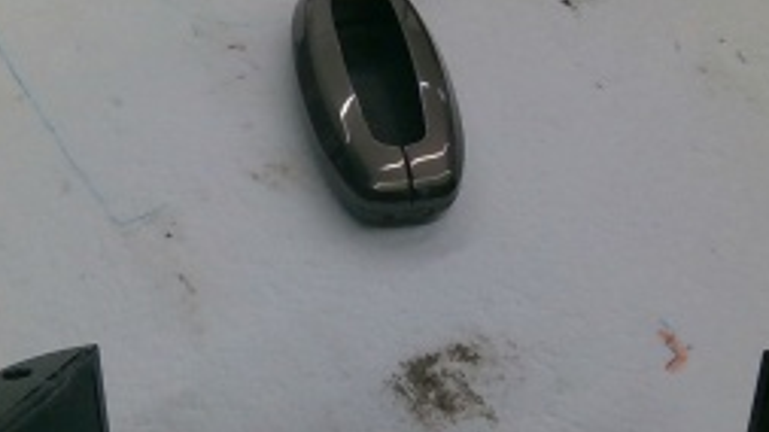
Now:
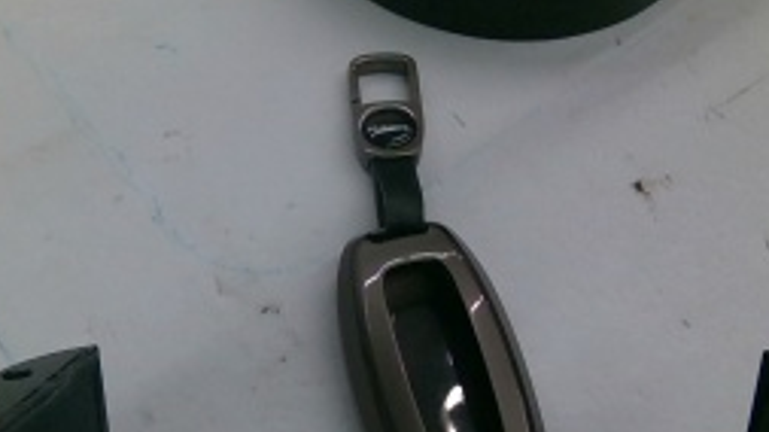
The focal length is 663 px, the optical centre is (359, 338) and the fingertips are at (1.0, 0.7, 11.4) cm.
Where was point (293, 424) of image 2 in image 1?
[243, 116]
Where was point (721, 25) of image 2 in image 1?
out of view
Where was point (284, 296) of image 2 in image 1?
[249, 39]
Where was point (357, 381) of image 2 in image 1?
[305, 89]
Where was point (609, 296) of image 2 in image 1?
[532, 64]
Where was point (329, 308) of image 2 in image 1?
[286, 48]
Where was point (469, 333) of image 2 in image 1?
[400, 38]
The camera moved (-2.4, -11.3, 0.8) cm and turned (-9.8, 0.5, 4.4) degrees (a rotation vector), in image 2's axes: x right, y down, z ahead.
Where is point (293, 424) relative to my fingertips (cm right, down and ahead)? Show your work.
Same point in image 1: (243, 116)
Lens distortion: small
Without the rotation = (243, 116) rotated by (9.8, -0.5, -4.4) degrees = (205, -9)
Parallax in y = -9 − 424 = -433 px
Pixels from centre = -9 − 338 = -347 px
Depth = (focal length × move down − pixels from centre × move ahead) / parallax = (663 × (-11.3) − (-347) × 0.8) / (-433) = (-7491.9 − (-277.6)) / (-433) = -7214.3 / (-433) = 16.7 cm
Right of the camera = (x − centre x) × depth / focal length = (293 − 359) × 16.7 / 663 = -1.7 cm
Down from the camera = (y − centre y) × depth / focal length = (424 − 338) × 16.7 / 663 = 2.2 cm
Offset = (right, down, depth) − fingertips = (-1.7, 2.2, 16.7) − (1.0, 0.7, 11.4) = (-2.7, 1.5, 5.3) cm
Between the fingers? no
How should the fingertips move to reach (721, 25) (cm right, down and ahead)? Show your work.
Same point in image 1: out of view, so can't triangulate
Estimated depth ≈ 22.1 cm
Right of the camera = (x − centre x) × depth / focal length = (721 − 359) × 22.1 / 663 = 12.1 cm
Down from the camera = (y − centre y) × depth / focal length = (25 − 338) × 22.1 / 663 = -10.4 cm
Offset = (right, down, depth) − fingertips = (12.1, -10.4, 22.1) − (1.0, 0.7, 11.4) = (11.1, -11.1, 10.7) cm
Between the fingers? no
